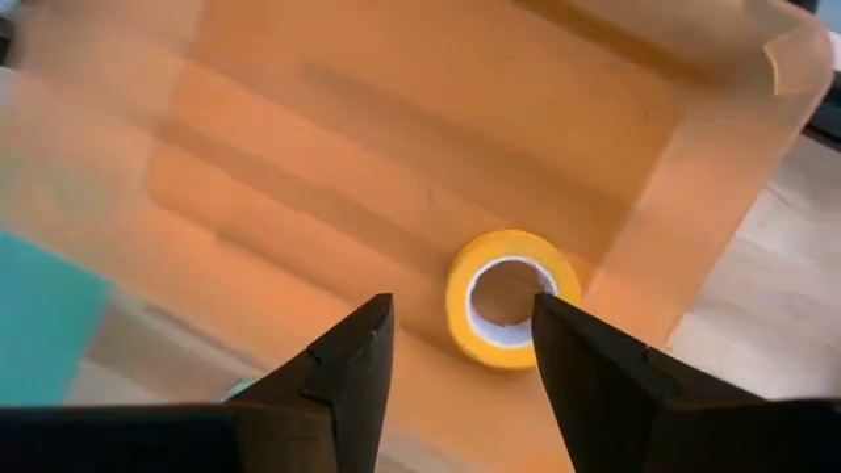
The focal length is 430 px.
Lateral shift needed to align the end effector with the yellow tape roll seen at (x=510, y=296), in cm? No need to be exact. Reply in plain English. -> The left/right gap between the gripper fingers and the yellow tape roll seen at (x=510, y=296) measures 3 centimetres to the right.
Given the gripper's current pointing direction, how far ahead of the fingertips is the yellow tape roll seen at (x=510, y=296), in cm? No need to be exact. Reply in plain English. -> Counting only the direction the gripper points, the yellow tape roll seen at (x=510, y=296) is ahead of the jaw tips by 10 centimetres.
